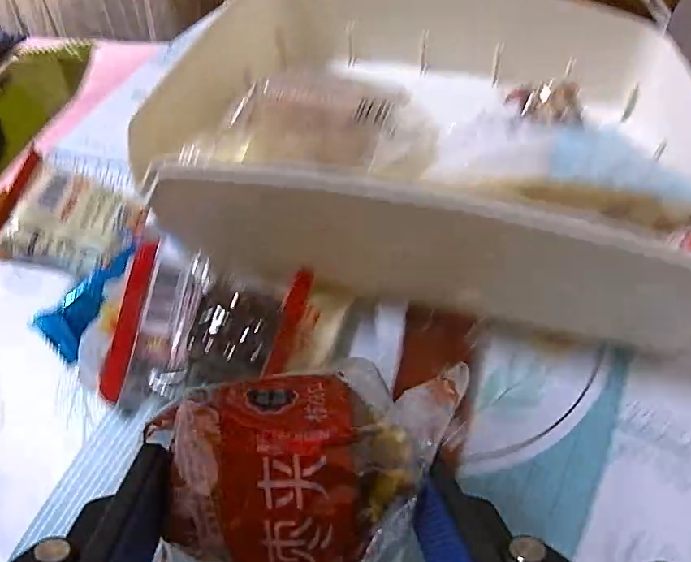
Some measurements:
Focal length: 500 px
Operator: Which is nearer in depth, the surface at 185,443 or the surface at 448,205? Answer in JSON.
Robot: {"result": "surface at 185,443"}
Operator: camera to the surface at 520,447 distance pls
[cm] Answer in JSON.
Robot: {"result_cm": 21.3}
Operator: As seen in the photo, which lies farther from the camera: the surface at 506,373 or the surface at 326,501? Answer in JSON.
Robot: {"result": "surface at 506,373"}
